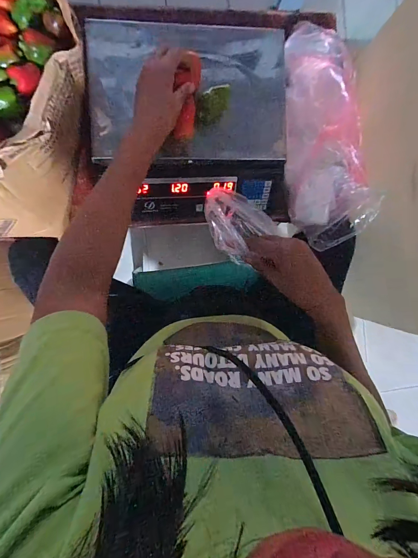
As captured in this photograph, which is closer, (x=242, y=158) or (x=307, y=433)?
(x=307, y=433)

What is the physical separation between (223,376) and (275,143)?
412 mm

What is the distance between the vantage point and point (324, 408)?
0.827 feet

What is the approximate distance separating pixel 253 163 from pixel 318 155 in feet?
0.389

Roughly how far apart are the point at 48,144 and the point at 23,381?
32.3 cm

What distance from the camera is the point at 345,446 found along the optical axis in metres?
0.229

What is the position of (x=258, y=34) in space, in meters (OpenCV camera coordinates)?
(0.088, -0.434, 0.510)

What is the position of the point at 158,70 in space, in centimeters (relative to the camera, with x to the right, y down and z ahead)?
(-6.8, -28.3, 39.1)

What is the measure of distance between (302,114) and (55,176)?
433 millimetres

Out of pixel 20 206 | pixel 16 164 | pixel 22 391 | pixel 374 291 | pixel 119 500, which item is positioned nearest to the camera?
pixel 119 500

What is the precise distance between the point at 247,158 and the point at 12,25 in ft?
1.384

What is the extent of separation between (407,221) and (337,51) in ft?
1.165

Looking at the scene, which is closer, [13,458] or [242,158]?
[13,458]

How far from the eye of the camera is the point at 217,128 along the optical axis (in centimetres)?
49.9

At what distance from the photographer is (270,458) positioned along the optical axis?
8.18 inches

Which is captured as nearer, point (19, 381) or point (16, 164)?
point (19, 381)

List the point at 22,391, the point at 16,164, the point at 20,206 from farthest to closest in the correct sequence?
1. the point at 20,206
2. the point at 16,164
3. the point at 22,391

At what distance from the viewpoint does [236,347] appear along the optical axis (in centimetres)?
30.8

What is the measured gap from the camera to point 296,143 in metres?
0.543

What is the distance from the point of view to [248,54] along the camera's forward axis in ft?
1.635

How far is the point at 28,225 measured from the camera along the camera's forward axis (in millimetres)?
472

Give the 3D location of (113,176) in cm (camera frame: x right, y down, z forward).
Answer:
(-11.9, -12.8, 35.9)

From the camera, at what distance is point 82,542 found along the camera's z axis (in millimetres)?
161
